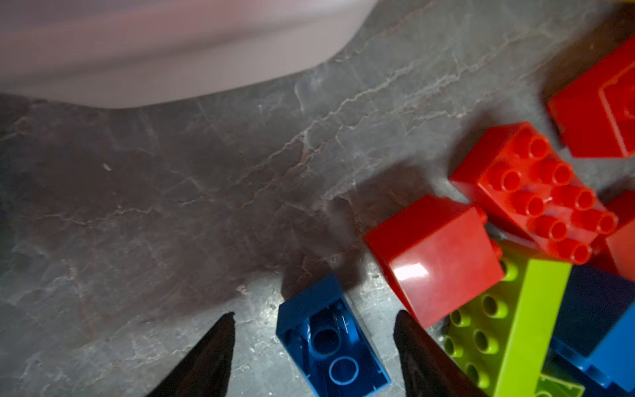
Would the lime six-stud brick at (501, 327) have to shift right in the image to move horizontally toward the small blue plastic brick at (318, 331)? no
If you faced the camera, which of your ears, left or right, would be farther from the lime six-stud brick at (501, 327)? right
